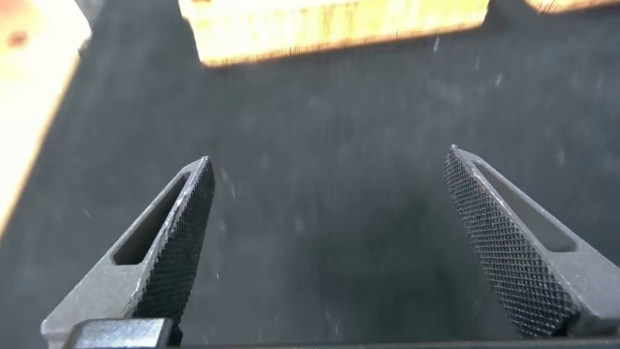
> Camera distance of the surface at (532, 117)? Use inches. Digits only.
12.5
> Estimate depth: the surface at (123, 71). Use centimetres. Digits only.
42.7
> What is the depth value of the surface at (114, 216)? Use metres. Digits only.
0.285
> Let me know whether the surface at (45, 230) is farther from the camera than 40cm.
no
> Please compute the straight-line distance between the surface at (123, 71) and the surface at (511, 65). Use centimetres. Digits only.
49.7
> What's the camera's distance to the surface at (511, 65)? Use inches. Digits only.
14.4
